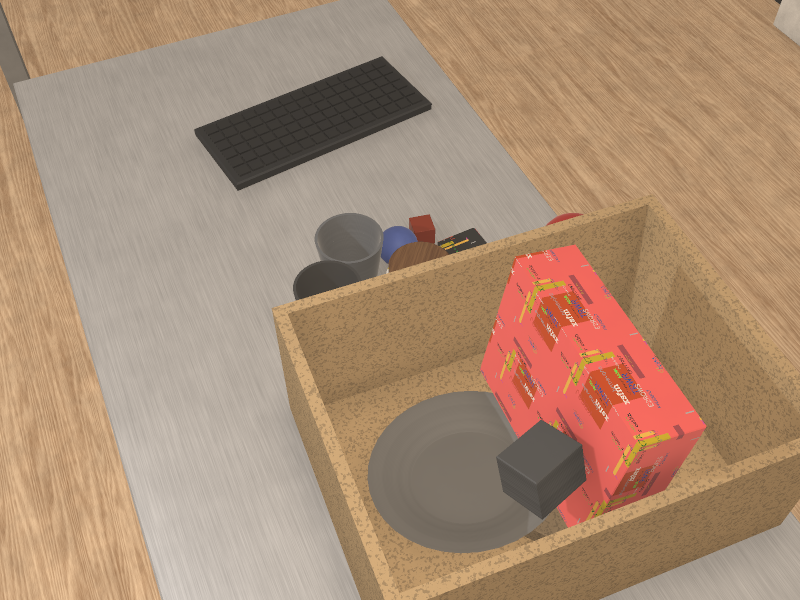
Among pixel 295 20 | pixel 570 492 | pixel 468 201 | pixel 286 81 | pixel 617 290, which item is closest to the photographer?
pixel 570 492

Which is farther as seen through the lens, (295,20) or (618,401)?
(295,20)

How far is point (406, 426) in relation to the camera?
90.4 cm

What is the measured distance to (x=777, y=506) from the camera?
80.7cm

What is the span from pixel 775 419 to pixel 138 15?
98.33 inches

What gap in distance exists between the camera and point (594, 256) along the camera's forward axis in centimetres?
92.6

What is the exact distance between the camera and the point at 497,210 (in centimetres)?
112.7

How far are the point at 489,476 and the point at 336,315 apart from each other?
0.703ft

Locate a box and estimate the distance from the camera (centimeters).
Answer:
(587,381), 71.4 centimeters

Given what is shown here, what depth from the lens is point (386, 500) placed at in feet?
2.76

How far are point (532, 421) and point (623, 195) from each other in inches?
61.59

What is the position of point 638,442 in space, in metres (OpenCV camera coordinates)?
(0.178, 0.106, 0.665)

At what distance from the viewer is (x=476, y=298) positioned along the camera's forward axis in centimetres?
90.2

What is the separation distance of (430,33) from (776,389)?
2139mm

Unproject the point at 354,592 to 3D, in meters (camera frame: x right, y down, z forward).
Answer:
(-0.042, 0.268, 0.818)

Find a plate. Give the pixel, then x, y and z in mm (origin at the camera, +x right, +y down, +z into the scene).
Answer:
(448, 475), at (47, 170, 867)

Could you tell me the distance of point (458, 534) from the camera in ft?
2.65

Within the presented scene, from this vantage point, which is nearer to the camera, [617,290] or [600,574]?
[600,574]

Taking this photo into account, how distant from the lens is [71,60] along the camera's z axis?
2635 mm
